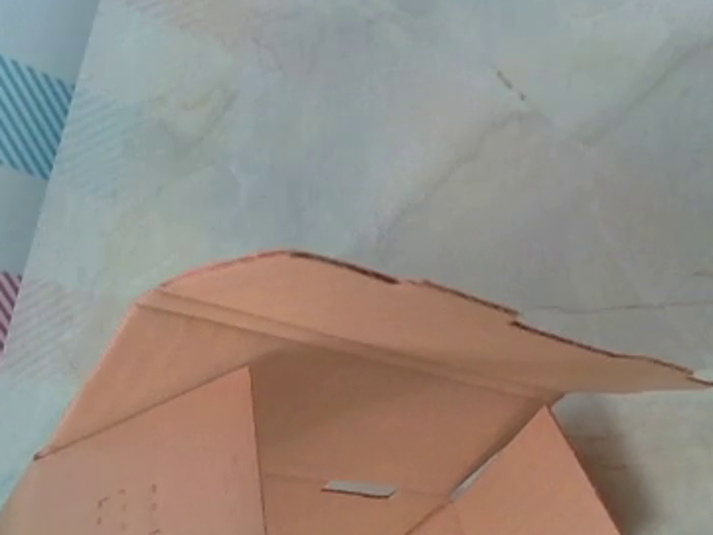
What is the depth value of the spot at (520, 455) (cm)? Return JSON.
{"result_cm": 18.3}

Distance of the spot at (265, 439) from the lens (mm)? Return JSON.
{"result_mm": 154}

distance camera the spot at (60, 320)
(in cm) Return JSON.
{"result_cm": 53.0}

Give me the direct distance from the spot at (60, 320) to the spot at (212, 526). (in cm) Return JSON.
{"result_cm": 44.9}

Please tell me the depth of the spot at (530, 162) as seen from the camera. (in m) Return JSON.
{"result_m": 0.213}

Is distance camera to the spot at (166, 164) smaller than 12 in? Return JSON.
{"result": false}

